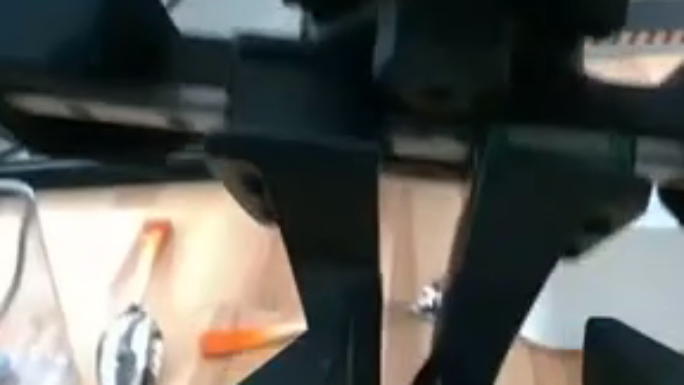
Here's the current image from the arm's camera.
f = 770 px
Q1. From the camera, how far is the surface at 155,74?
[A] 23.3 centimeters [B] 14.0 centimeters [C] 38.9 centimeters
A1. [B] 14.0 centimeters

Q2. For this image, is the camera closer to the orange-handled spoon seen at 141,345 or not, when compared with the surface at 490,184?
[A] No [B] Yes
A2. [A] No

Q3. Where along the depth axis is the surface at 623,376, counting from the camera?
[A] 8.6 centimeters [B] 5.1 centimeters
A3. [A] 8.6 centimeters

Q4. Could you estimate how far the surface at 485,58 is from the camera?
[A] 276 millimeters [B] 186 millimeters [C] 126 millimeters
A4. [C] 126 millimeters

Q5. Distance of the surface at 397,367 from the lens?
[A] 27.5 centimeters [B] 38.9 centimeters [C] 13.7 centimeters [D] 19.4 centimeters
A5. [B] 38.9 centimeters

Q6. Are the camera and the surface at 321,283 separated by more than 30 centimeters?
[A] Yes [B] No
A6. [B] No

